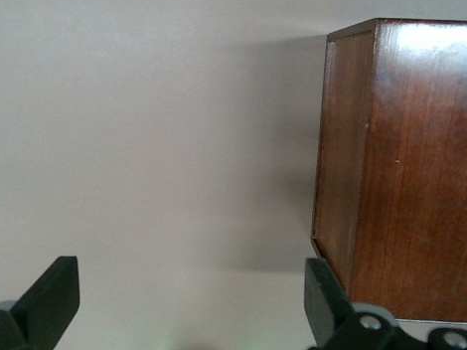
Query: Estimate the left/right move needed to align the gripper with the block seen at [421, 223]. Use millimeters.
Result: right: 241
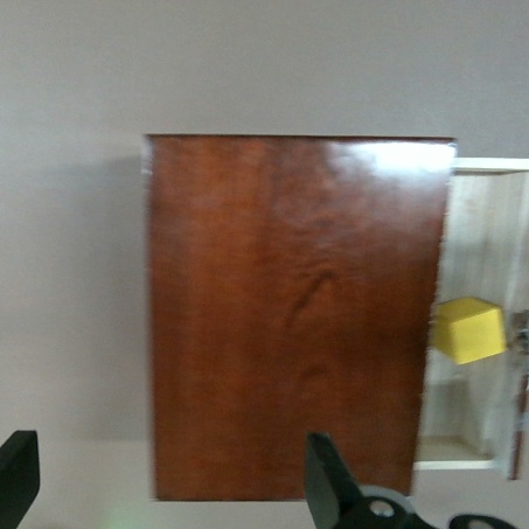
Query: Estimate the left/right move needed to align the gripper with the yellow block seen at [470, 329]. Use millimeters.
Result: right: 278
